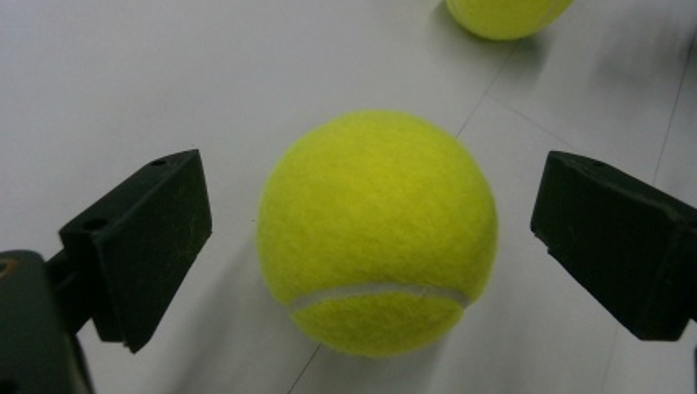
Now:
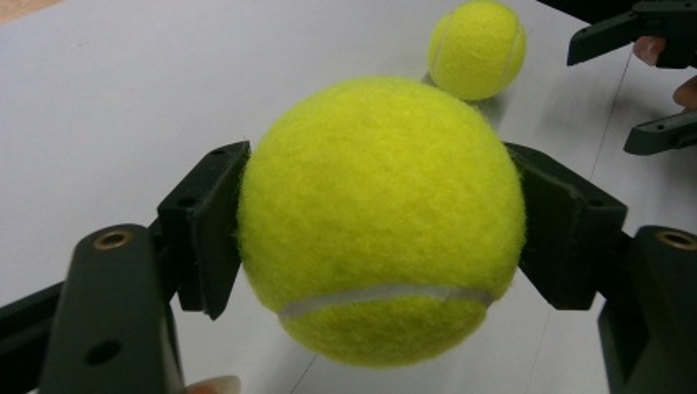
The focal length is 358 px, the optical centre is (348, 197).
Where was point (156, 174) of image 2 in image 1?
[28, 141]
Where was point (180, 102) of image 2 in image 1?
[77, 31]
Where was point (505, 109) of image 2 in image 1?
[546, 53]
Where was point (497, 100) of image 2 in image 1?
[535, 41]
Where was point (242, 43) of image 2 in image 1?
out of view
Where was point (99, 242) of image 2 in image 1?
on the gripper
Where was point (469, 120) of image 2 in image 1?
moved
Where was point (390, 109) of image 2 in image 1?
moved
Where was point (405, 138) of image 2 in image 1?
moved
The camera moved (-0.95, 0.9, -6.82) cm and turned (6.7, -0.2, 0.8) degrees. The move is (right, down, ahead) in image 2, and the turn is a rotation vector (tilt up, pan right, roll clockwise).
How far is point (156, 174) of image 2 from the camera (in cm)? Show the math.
Same point in image 1: (28, 141)
Lens distortion: small
With the camera's turn undone = (28, 141) rotated by (-6.7, 0.2, -0.8) degrees = (33, 188)
Shift in x = 33 − 156 = -123 px
Pixels from centre = 33 − 348 = -315 px
Depth = (focal length × move right − pixels from centre × move ahead) ÷ shift = (358 × (-0.95) − (-315) × (-6.82)) ÷ (-123) = (-340.1 − 2148.3) ÷ (-123) = -2488.4 ÷ (-123) = 20.2 cm
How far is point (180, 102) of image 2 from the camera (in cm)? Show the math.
Same point in image 1: (77, 31)
Lens distortion: small
With the camera's turn undone = (77, 31) rotated by (-6.7, 0.2, -0.8) degrees = (89, 83)
Shift in x = 89 − 180 = -91 px
Pixels from centre = 89 − 348 = -259 px
Depth = (focal length × move right − pixels from centre × move ahead) ÷ shift = (358 × (-0.95) − (-259) × (-6.82)) ÷ (-91) = (-340.1 − 1766.38) ÷ (-91) = -2106.48 ÷ (-91) = 23.1 cm
